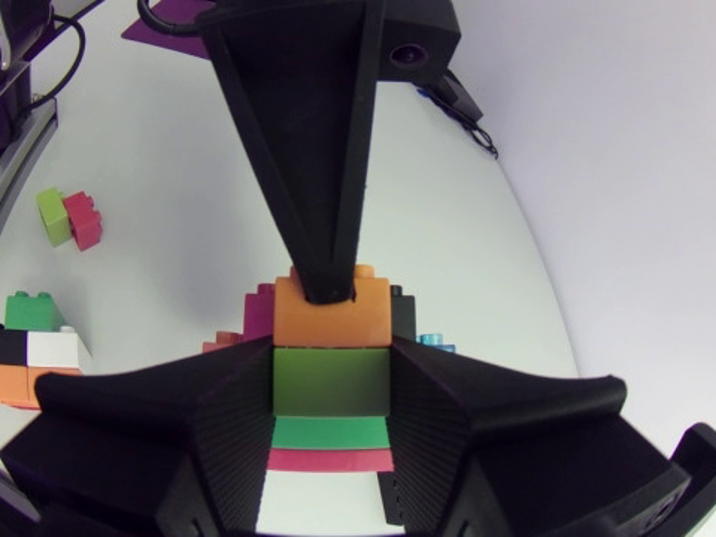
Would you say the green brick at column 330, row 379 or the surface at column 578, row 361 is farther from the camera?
surface at column 578, row 361
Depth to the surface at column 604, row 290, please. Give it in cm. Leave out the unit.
56.5
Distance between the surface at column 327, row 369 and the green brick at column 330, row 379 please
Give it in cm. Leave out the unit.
0.3
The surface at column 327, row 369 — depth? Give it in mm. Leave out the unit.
90
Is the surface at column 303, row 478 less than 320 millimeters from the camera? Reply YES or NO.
YES.
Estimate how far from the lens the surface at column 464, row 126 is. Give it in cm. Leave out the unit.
81.4
